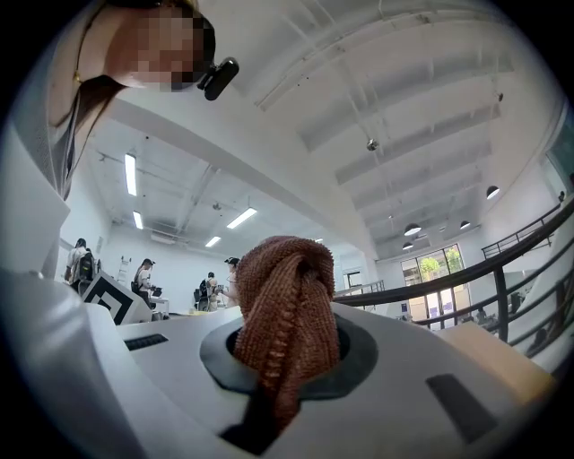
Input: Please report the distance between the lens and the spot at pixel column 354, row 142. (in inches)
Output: 101.0
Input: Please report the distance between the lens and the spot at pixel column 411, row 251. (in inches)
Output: 213.8
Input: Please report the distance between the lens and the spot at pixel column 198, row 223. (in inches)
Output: 194.3
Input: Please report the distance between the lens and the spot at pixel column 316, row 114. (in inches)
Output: 79.0
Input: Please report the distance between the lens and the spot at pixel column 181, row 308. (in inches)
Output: 180.3
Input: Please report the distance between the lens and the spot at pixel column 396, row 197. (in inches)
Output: 155.5
